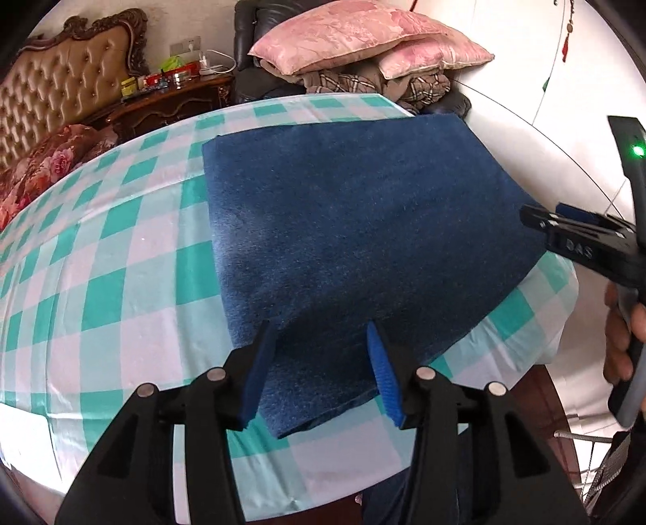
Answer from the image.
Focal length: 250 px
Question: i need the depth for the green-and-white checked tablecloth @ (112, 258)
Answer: Depth: 182 mm.

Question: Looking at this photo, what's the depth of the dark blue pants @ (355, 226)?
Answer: Close to 166 mm.

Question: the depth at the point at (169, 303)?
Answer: Roughly 162 mm from the viewpoint.

